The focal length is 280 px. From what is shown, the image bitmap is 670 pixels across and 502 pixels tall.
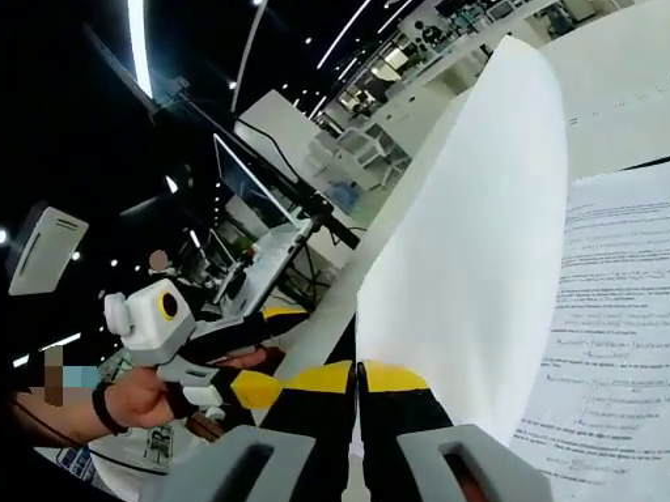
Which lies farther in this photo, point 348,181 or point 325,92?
point 325,92

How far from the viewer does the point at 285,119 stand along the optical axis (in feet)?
14.24

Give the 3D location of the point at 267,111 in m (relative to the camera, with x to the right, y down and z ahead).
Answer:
(-1.204, -2.408, 4.291)

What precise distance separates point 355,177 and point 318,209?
309.3cm

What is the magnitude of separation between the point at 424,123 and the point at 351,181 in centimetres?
179.9

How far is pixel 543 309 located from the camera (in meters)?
0.16

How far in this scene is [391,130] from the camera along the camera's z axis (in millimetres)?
2675

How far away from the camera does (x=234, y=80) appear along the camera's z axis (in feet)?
11.15

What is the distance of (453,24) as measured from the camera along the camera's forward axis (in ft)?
11.65

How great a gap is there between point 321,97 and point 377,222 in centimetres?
541.2

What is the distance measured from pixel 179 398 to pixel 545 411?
304 millimetres

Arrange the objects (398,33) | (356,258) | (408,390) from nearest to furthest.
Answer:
1. (408,390)
2. (356,258)
3. (398,33)

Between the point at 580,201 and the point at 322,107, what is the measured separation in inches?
226.67

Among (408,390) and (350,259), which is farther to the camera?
(350,259)

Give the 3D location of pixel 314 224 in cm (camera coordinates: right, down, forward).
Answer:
(-4.1, -5.4, 55.7)

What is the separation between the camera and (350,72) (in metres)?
4.82

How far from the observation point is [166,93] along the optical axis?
539 mm

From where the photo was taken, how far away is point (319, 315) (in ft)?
1.75

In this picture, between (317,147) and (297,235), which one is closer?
(297,235)

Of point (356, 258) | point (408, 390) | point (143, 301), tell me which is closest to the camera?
point (408, 390)

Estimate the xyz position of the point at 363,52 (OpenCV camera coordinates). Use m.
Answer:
(0.515, -4.068, 4.613)

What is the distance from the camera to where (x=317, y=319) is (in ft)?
1.73

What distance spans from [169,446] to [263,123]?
4611 mm
